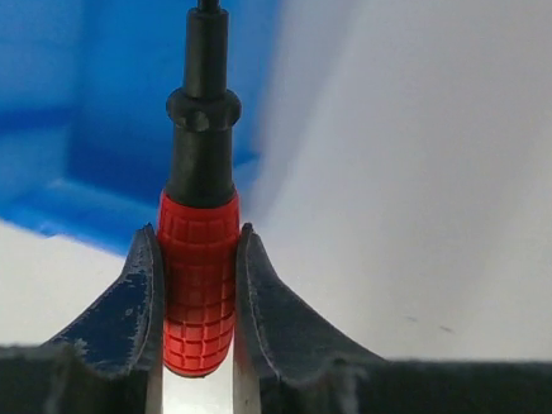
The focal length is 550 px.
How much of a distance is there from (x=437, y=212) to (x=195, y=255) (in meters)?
0.217

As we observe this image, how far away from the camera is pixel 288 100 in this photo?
1.044 feet

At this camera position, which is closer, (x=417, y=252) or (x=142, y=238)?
(x=142, y=238)

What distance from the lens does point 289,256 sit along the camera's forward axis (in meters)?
0.342

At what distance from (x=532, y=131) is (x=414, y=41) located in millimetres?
75

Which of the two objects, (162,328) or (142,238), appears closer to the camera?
(162,328)

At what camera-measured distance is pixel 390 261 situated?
1.071 feet

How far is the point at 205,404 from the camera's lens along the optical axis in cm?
38.7

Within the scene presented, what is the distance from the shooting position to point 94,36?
0.343m

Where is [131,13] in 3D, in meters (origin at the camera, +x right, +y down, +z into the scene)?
(-0.093, -0.125, 0.337)

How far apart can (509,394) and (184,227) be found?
93mm

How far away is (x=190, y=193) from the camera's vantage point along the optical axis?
0.119 meters

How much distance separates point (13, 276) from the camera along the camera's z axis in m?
0.409

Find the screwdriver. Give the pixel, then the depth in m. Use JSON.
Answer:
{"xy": [198, 299], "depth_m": 0.129}

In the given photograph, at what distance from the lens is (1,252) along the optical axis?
407mm

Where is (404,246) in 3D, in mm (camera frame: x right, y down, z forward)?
(72, 22, 323)

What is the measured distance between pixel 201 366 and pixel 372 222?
20.4 cm

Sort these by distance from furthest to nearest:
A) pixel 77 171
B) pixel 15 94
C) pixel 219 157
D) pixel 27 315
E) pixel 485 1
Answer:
pixel 27 315 > pixel 77 171 > pixel 15 94 > pixel 485 1 > pixel 219 157
